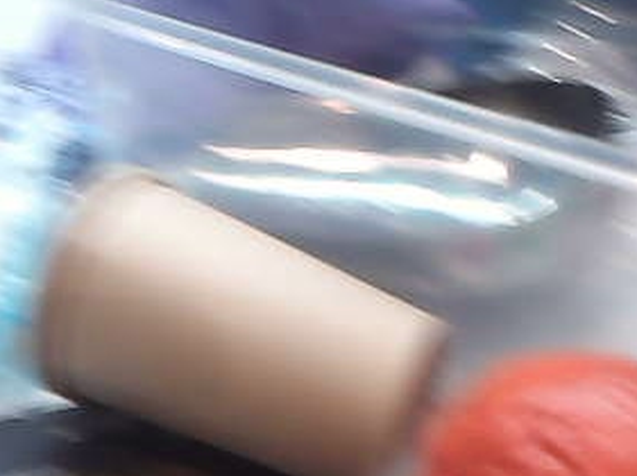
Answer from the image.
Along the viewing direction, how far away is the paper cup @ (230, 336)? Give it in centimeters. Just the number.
26
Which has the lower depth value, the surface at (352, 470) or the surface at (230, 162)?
surface at (352, 470)
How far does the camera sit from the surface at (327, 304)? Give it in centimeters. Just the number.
27
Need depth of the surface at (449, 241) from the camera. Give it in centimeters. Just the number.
29
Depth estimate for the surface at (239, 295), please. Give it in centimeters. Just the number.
26
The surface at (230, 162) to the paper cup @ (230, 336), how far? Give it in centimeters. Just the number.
7
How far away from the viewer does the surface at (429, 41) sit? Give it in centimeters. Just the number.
43
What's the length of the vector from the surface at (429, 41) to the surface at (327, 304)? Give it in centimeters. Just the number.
19
